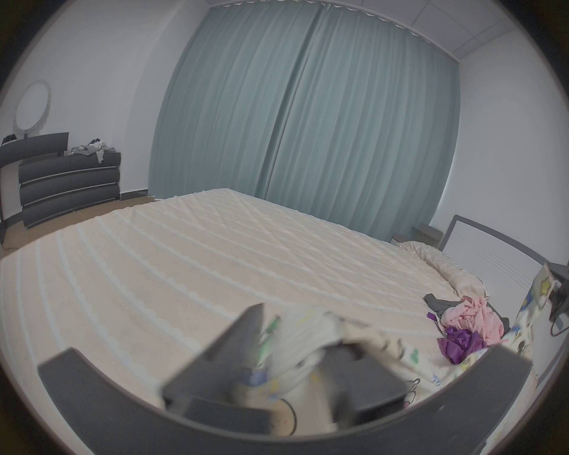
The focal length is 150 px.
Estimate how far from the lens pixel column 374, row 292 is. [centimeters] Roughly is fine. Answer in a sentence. In this image, the depth of pixel column 374, row 292 is roughly 41 centimeters.
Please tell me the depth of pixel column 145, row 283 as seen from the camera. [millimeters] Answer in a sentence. The distance from the camera to pixel column 145, row 283 is 219 millimeters.
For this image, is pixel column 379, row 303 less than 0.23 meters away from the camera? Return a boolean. false
